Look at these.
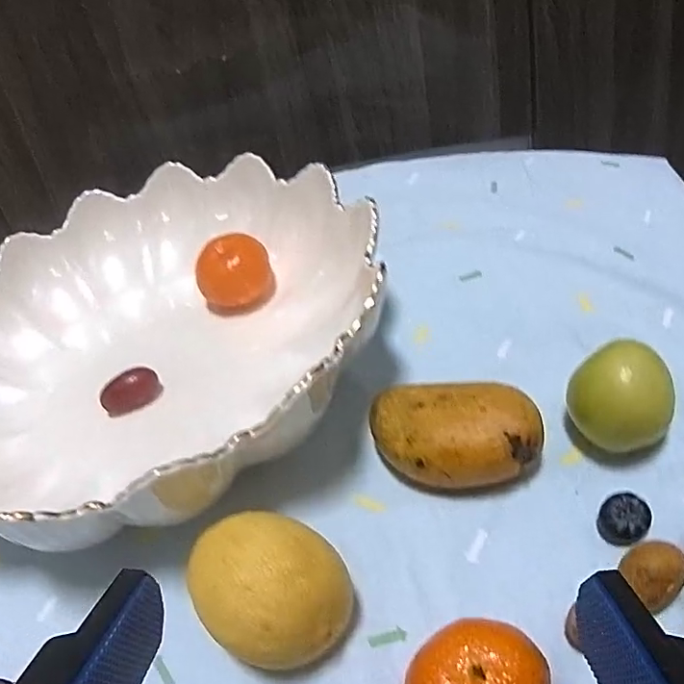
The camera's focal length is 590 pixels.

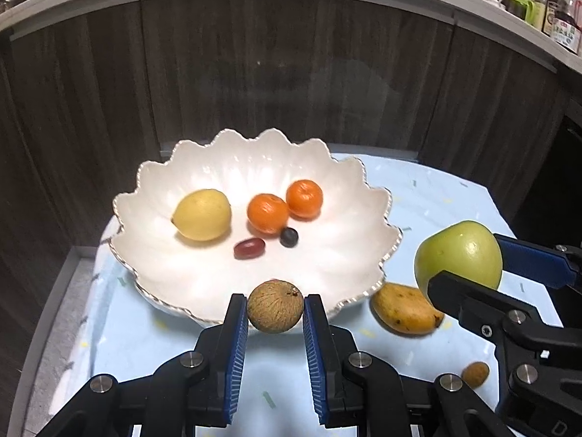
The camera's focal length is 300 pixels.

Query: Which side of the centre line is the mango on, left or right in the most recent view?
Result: right
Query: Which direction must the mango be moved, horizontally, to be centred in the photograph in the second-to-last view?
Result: left
